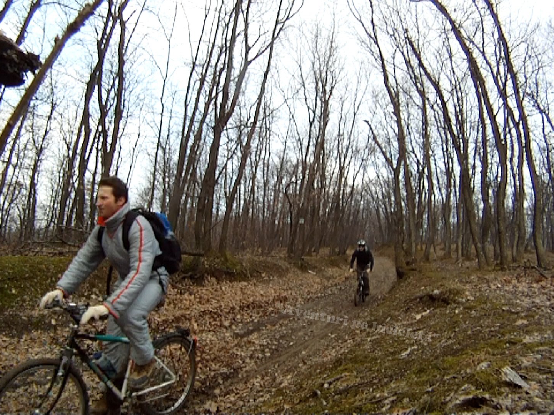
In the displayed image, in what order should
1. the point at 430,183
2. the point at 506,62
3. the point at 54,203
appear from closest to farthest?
the point at 506,62 < the point at 430,183 < the point at 54,203

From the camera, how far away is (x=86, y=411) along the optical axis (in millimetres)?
3136

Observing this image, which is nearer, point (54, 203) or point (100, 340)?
point (100, 340)

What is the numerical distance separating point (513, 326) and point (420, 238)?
4266 centimetres

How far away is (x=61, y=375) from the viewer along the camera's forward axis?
305cm

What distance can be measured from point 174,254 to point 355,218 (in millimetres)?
51616

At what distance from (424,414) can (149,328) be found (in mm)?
5747

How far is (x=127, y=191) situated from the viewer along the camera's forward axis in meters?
3.47

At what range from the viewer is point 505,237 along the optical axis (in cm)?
1378

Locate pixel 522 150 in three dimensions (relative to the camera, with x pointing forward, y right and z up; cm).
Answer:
(1554, 963, 223)

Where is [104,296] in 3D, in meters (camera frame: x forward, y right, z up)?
(9.11, -4.06, -2.10)

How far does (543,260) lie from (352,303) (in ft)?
20.3

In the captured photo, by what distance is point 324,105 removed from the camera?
24.3 metres

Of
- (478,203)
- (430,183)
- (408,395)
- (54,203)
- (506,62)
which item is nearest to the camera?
(408,395)

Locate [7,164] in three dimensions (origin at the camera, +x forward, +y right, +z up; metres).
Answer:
(4.75, -3.34, 0.53)

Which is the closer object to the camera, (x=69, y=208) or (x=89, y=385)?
(x=89, y=385)

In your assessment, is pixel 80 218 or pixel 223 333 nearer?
pixel 223 333

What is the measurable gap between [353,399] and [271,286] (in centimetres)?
1130

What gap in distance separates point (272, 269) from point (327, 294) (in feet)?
12.1

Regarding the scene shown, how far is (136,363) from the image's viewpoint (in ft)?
11.8

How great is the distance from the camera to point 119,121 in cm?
1457

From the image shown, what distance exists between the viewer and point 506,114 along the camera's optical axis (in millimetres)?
18812

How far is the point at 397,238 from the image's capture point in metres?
17.8
